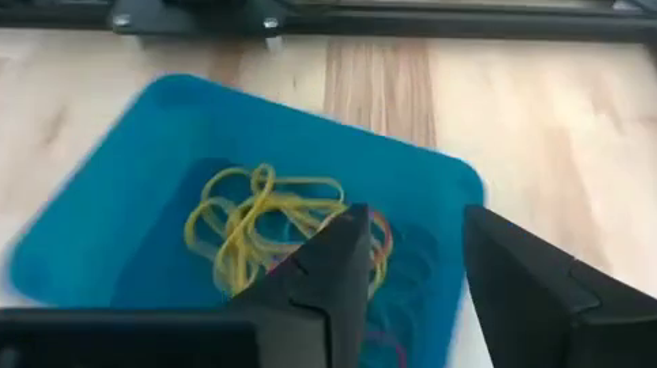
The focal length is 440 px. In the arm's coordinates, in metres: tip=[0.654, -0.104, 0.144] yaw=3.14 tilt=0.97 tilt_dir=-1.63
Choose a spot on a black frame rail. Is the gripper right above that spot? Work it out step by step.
Black frame rail: at (346, 18)
Where the gripper would land: (373, 339)
Gap right in the image ≈ -0.024 m
Gap up in the image ≈ 0.233 m
Image right, in the arm's axes = (cos(yaw), sin(yaw)) = (cos(3.14), sin(3.14)) = (-1.000, 0.002)
Image up, in the arm's axes = (-sin(yaw), cos(yaw)) = (-0.002, -1.000)
Move = gap right * image right + gap up * image up = -0.024 * (-1.000, 0.002) + 0.233 * (-0.002, -1.000) = (0.024, -0.233) m
New position = tip + move = (0.654, -0.104) + (0.024, -0.233) = (0.678, -0.337) m
Distance to move = sqrt(0.024^2 + (-0.233)^2) = 0.234 m
Lined up (within 0.02 m)? 0.234 >= 0.02, so no
